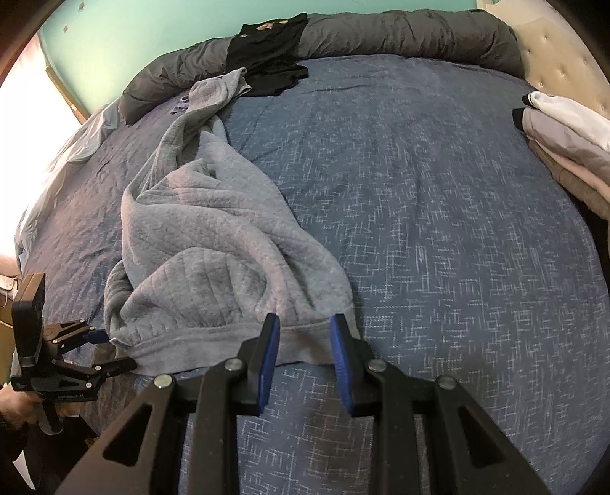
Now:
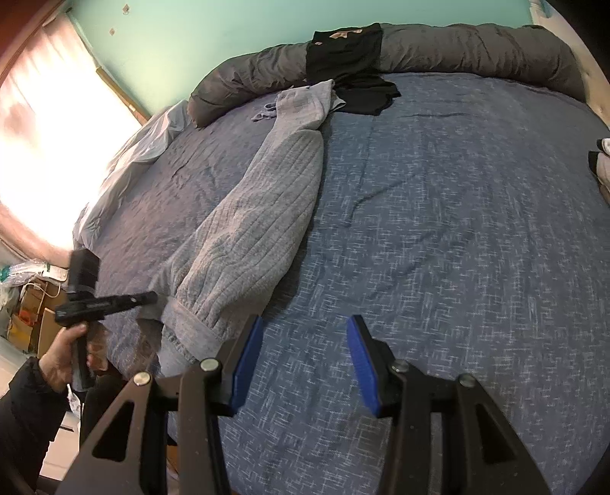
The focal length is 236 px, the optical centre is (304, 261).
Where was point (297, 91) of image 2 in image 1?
[208, 81]
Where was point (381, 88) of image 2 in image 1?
[292, 72]
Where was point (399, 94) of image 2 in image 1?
[307, 76]
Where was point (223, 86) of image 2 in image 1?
[151, 82]
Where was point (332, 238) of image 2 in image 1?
hidden
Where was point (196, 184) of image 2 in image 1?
[113, 177]
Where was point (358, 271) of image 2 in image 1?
hidden
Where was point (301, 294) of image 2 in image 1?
hidden
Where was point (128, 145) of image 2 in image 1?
[67, 145]
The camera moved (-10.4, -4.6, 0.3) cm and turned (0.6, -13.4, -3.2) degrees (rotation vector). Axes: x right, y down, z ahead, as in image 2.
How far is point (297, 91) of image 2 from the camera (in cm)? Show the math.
Match in image 1: (208, 81)
Lens distortion: too large to triangulate
Depth by eye ≈ 52.9 cm
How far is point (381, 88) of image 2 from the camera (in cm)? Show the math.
Match in image 1: (292, 72)
Lens distortion: too large to triangulate
Depth by eye ≈ 49.6 cm
